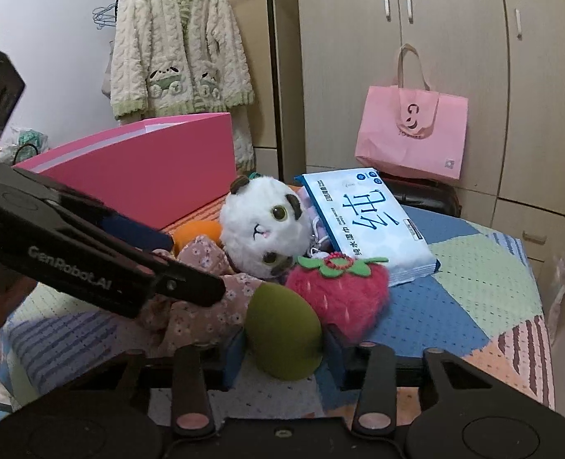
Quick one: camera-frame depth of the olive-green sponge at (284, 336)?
~127 millimeters

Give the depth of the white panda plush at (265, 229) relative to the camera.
~206 millimeters

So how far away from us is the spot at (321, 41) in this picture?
~916 millimeters

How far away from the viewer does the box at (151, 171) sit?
~301 millimeters

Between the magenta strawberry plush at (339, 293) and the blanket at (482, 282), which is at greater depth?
The blanket

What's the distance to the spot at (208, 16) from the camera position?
~976 millimeters

